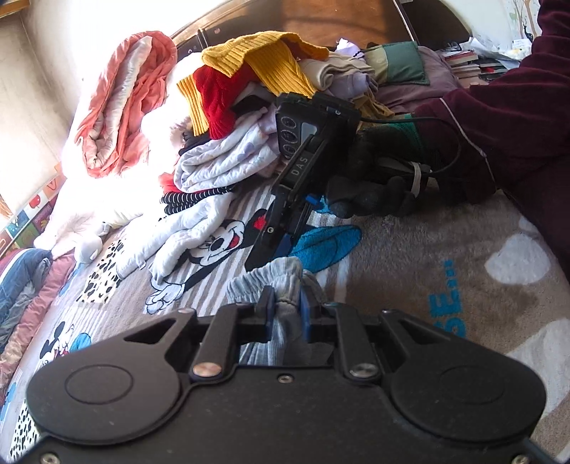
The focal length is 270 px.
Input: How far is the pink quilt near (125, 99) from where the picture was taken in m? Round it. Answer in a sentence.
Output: It's roughly 0.66 m from the lens.
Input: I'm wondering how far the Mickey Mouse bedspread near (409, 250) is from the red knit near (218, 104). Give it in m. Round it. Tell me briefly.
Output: approx 0.38 m
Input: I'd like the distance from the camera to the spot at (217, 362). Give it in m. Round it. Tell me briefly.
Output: 0.06 m.
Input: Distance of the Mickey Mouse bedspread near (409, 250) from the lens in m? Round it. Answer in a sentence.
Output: It's roughly 0.26 m from the lens.
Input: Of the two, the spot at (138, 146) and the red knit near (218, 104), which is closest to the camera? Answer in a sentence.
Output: The red knit near (218, 104) is closer.
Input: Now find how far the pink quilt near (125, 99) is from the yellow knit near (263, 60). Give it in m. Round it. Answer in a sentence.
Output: It comes to 0.57 m.
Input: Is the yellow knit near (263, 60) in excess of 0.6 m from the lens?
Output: no
